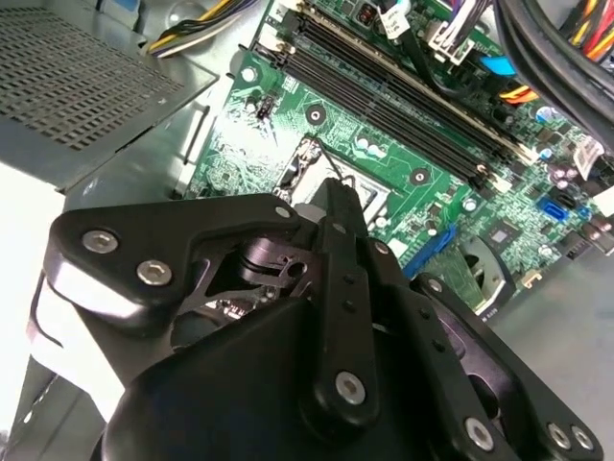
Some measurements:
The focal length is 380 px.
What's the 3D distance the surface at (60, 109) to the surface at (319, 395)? 4.7 in.
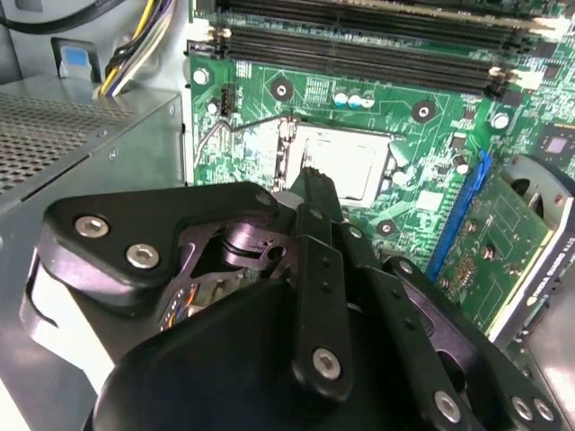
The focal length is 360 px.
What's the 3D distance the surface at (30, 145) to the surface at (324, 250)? 4.6 in.
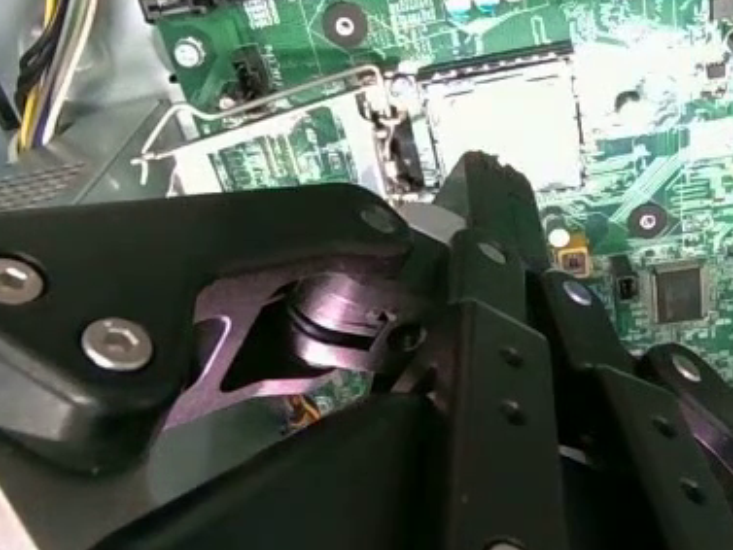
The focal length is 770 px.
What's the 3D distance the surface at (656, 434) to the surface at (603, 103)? 5.5 in.
